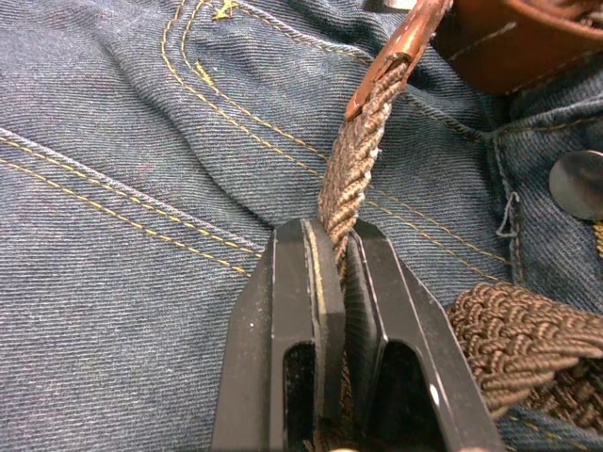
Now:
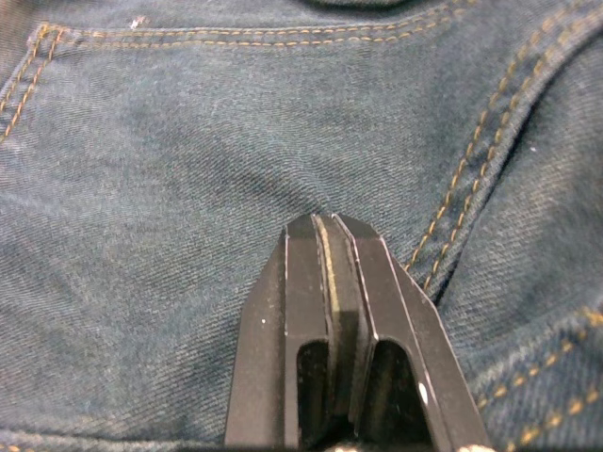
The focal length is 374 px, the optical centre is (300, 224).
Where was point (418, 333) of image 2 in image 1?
on the gripper
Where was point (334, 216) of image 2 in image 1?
moved
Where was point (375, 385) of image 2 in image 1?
on the gripper
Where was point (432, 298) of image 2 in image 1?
on the gripper
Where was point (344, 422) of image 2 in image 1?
on the gripper
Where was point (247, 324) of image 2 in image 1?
on the gripper
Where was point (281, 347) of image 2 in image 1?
on the gripper
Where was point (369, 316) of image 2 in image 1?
on the gripper
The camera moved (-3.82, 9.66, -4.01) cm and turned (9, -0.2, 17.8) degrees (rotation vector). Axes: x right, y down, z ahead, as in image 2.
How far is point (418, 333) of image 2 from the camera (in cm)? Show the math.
Same point in image 1: it moves with the camera, so can't triangulate
Depth by eye ≈ 5.8 cm
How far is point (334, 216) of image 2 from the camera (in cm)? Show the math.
Same point in image 1: it moved, so can't triangulate
Depth by eye ≈ 7.8 cm
